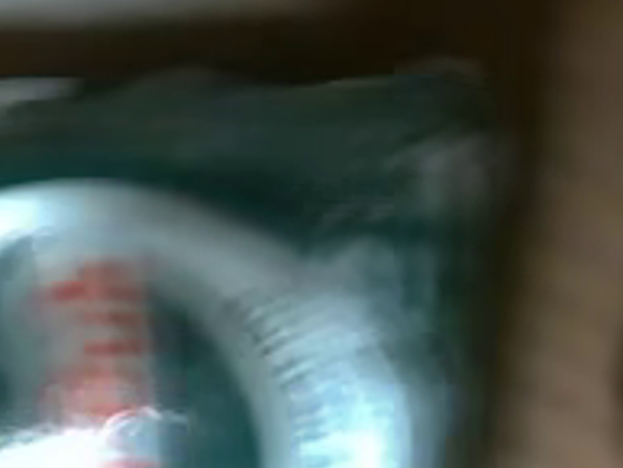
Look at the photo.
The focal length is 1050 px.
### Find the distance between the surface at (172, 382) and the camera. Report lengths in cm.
8.9 cm.

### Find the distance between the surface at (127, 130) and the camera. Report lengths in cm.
9.1 cm.

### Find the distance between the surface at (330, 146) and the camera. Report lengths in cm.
9.1 cm.

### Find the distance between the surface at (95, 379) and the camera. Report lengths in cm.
8.9 cm.

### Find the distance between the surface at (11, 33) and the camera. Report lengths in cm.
10.5 cm.

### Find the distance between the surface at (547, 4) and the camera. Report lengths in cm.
10.3 cm.

